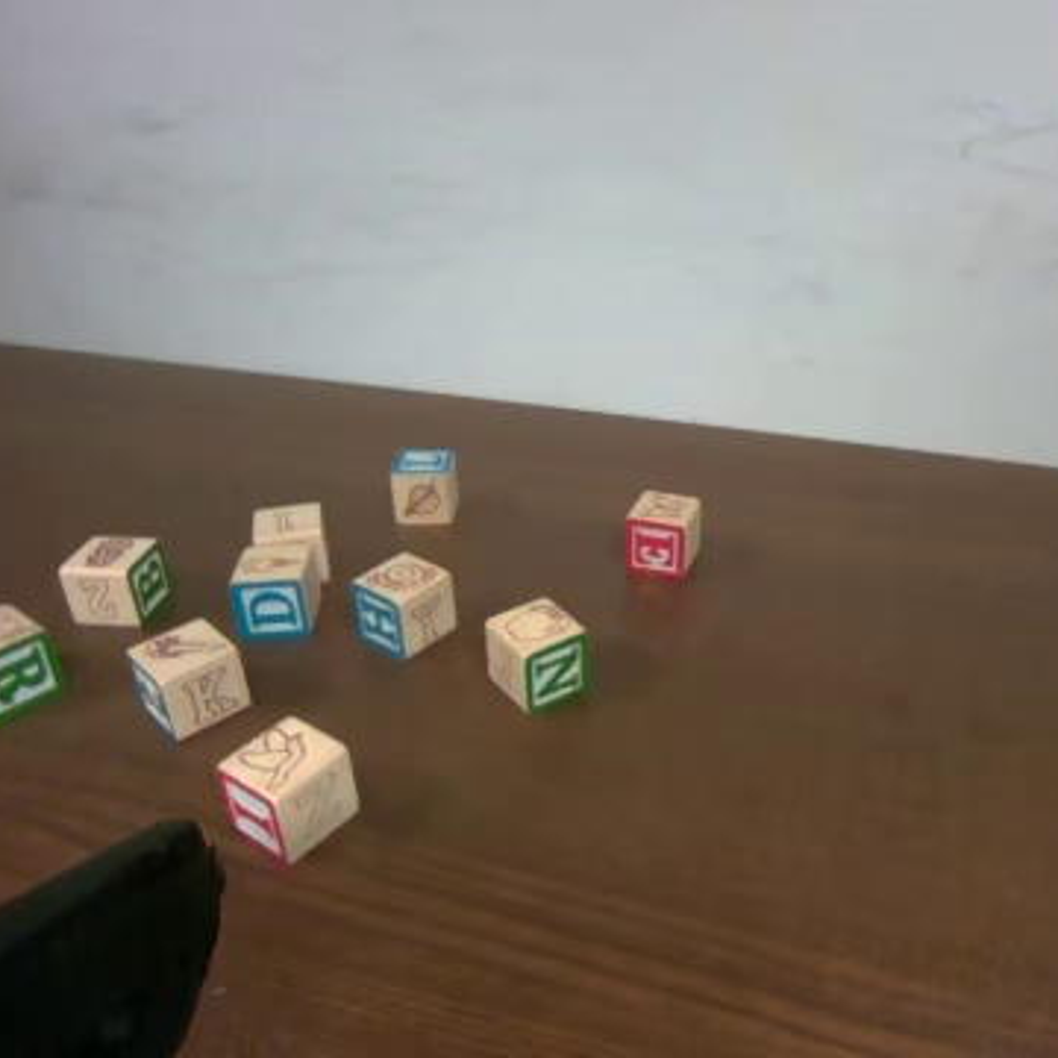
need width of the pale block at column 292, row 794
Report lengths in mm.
44 mm
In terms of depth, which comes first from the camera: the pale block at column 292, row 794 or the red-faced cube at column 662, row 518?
the pale block
